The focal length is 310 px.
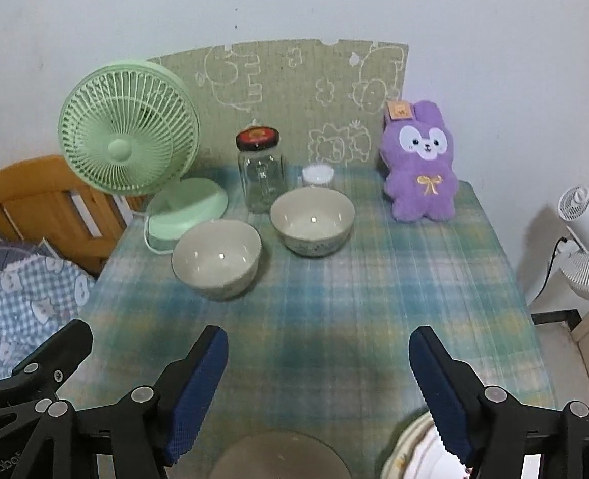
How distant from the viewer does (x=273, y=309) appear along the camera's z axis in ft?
1.36

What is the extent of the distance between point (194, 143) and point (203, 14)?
26.1 centimetres

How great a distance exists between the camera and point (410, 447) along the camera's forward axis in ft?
0.76

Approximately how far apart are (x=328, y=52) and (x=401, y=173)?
0.25 meters

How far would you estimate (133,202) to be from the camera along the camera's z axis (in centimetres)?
69.0

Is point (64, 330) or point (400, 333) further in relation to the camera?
point (400, 333)

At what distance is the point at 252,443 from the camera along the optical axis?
0.740ft

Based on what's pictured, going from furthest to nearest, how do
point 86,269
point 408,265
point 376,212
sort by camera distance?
point 86,269
point 376,212
point 408,265

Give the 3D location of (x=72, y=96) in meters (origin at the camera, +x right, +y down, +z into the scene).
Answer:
(-0.289, -0.184, 0.298)

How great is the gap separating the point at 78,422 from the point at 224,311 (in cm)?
35.4

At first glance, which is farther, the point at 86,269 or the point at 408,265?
the point at 86,269

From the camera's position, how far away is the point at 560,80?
40.8 centimetres

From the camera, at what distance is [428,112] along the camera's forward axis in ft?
1.61

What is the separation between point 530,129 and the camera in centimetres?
50.2

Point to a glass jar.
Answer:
(260,173)

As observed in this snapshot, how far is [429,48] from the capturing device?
0.44 meters

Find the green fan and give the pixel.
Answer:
(129,137)

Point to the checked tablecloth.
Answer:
(370, 277)

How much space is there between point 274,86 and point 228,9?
17.2cm

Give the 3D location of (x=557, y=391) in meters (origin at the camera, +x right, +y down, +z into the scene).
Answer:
(1.040, 0.605, 0.807)
